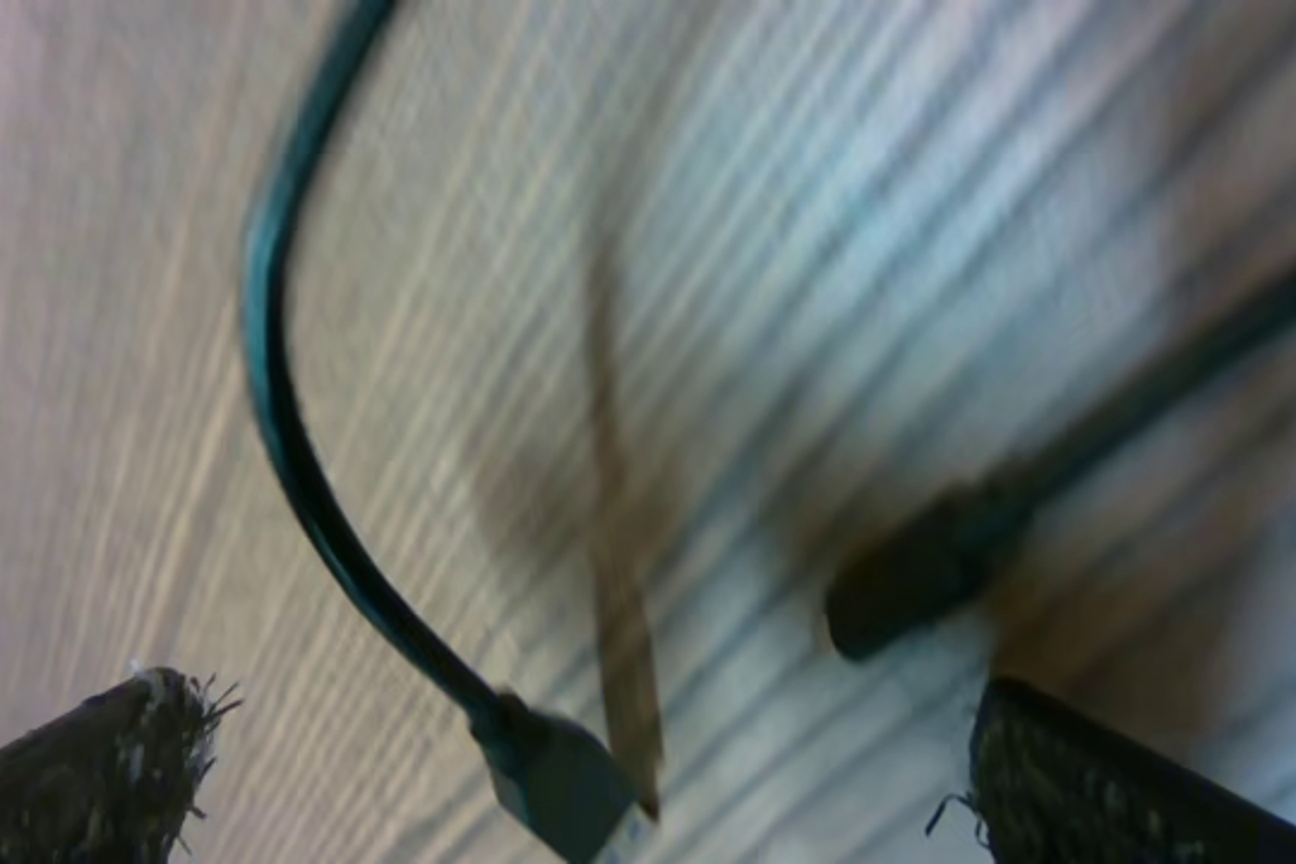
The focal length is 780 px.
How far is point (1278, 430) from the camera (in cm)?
8.0
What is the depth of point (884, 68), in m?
0.090
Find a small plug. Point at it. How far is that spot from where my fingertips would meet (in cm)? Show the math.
Where the fingertips would meet: at (595, 713), depth: about 9.5 cm
Small plug: at (918, 574), depth: about 10.2 cm
Forward = object depth - fingertip depth = 10.2 - 9.5 = 0.7 cm
Right of the fingertips: about 4.2 cm
Down from the fingertips: about -1.5 cm
Straight-line distance = sqrt(forward^2 + right^2 + down^2) = sqrt(0.7^2 + 4.2^2 + (-1.5)^2) = 4.5 cm
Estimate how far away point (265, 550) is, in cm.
17.1
